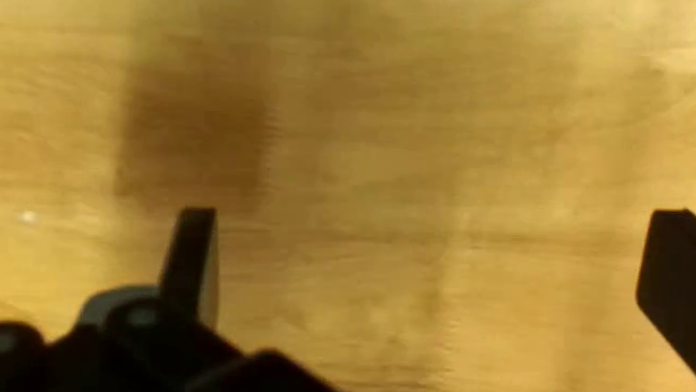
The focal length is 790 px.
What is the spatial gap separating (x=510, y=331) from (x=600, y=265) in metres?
0.045

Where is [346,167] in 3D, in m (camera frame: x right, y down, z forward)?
(-0.001, -0.011, 0.309)

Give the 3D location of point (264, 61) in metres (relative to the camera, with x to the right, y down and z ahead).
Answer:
(-0.032, -0.051, 0.297)

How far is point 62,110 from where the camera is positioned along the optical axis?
29.1 centimetres

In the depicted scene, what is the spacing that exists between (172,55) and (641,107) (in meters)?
0.184

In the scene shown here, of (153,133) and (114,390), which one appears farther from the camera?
(153,133)

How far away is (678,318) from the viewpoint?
15.2 centimetres

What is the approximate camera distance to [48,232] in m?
0.299

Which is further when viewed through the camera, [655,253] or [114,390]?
[655,253]

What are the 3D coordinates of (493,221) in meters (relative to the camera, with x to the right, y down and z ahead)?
(0.057, 0.010, 0.320)

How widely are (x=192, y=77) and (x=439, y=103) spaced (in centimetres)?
9.6

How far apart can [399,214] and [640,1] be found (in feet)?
0.407

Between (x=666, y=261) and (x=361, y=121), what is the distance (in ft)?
0.539

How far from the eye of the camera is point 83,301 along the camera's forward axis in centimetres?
30.5

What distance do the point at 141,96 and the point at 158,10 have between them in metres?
0.033

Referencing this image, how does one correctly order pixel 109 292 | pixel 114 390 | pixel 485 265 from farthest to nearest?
pixel 485 265
pixel 109 292
pixel 114 390

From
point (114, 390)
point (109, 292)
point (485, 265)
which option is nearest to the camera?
point (114, 390)

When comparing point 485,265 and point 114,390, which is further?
point 485,265

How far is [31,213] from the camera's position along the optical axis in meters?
0.296

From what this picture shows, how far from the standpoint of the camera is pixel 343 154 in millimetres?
307

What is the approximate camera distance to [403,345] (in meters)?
0.323

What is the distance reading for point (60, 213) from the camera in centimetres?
29.8

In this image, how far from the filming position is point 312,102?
0.302 metres
